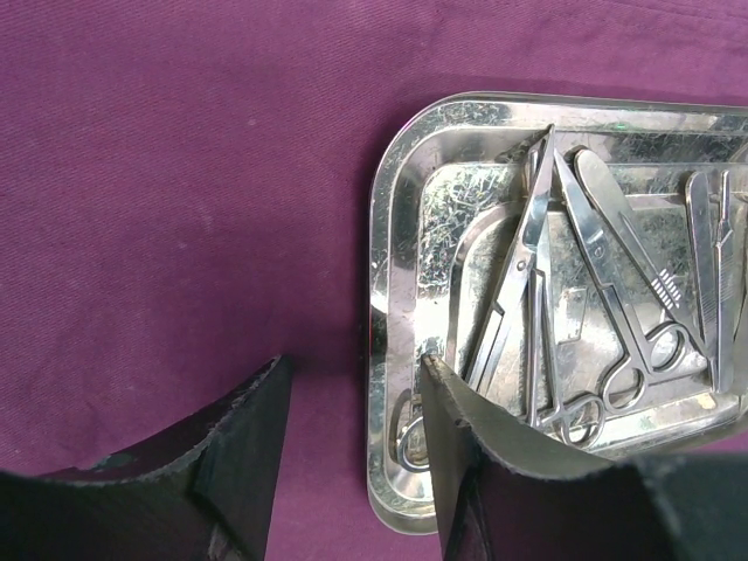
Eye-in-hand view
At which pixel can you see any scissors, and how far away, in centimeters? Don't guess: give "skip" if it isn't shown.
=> (535, 281), 17.1 centimeters
